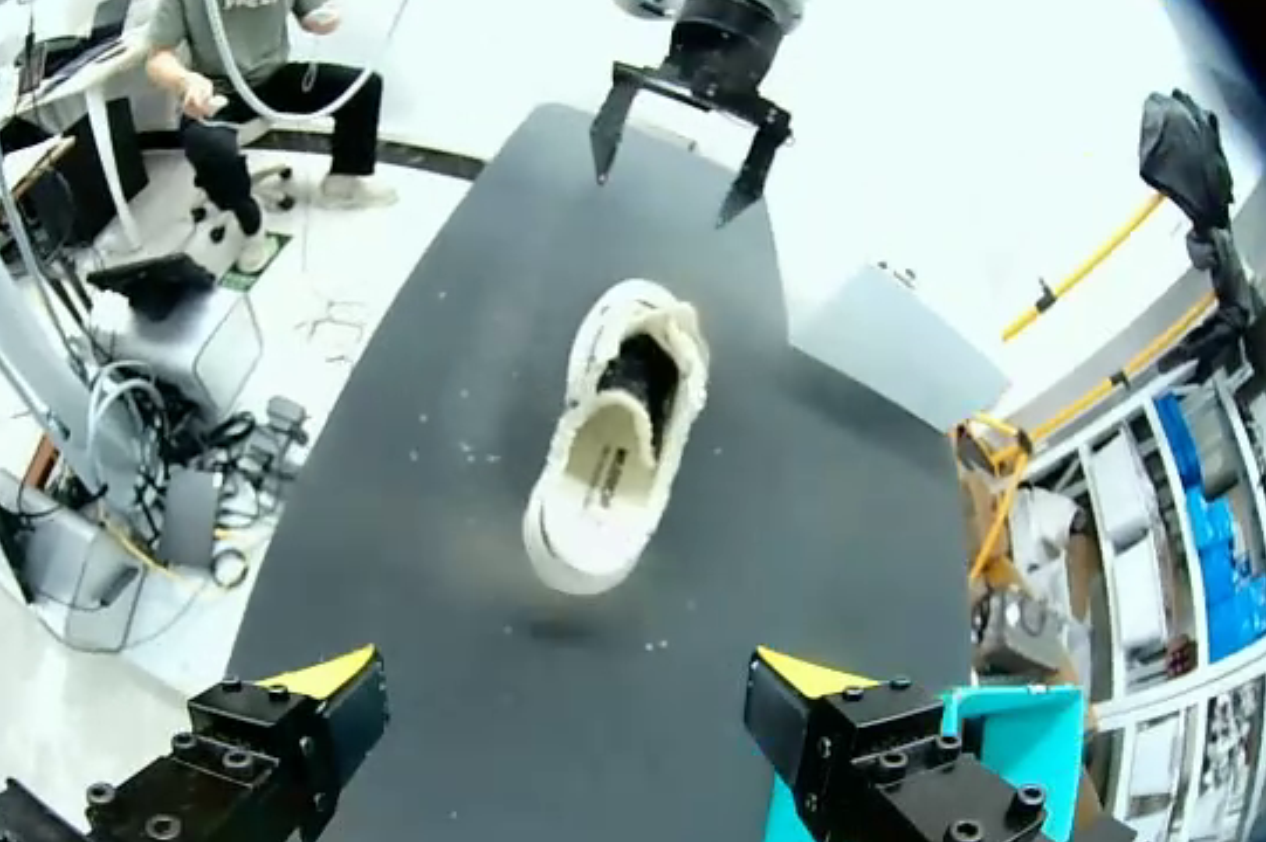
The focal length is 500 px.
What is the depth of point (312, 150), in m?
1.445
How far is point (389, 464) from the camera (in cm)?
31.8
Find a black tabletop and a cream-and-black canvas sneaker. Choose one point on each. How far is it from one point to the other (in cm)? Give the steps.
Black tabletop: pixel (408, 590), depth ≈ 28.9 cm
Cream-and-black canvas sneaker: pixel (616, 433), depth ≈ 32.3 cm
Difference in the image plane ≈ 16.3 cm
Depth difference = 32.3 − 28.9 = 3.4 cm
Total distance = √(difference in the image plane² + depth difference²) = √(16.3² + 3.4²) = 16.7 cm
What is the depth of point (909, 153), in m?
1.019
